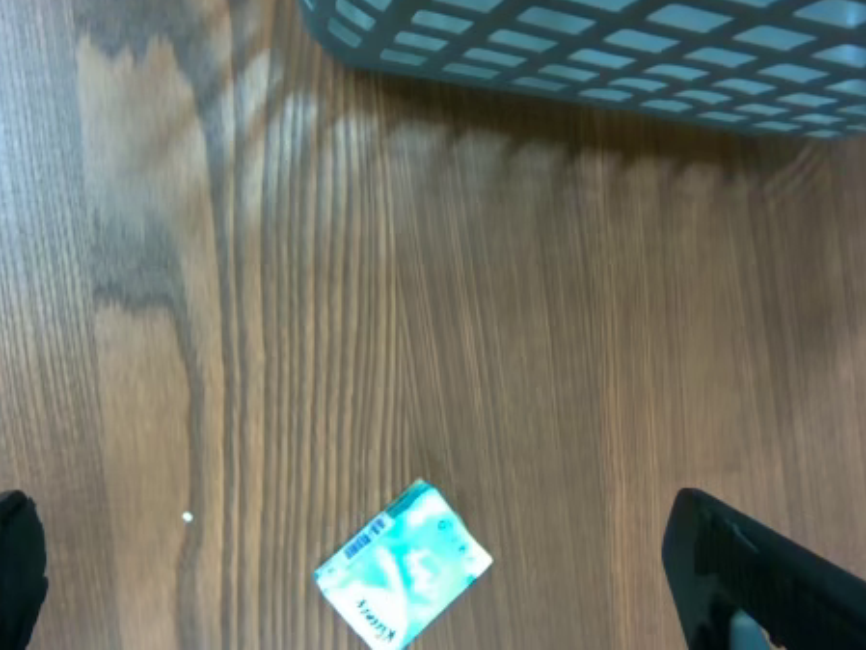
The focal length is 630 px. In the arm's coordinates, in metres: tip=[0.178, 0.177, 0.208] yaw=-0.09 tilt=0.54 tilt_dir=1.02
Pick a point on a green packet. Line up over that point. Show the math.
Green packet: at (400, 564)
Spot straight below the gripper: (236, 382)
Offset right in the image ≈ 0.078 m
Offset up in the image ≈ -0.087 m
Image right, in the arm's axes = (cos(yaw), sin(yaw)) = (cos(-0.09), sin(-0.09)) = (0.996, -0.090)
Image up, in the arm's axes = (-sin(yaw), cos(yaw)) = (0.090, 0.996)
Move = offset right · image right + offset up · image up = 0.078 · (0.996, -0.090) + (-0.087) · (0.090, 0.996) = (0.070, -0.094) m
Target = tip + move = (0.178, 0.177) + (0.070, -0.094) = (0.248, 0.083) m
Length of the move = √(0.070² + (-0.094)²) = 0.117 m
Lined up already (within 0.02 m)? 0.117 ≥ 0.02, so no
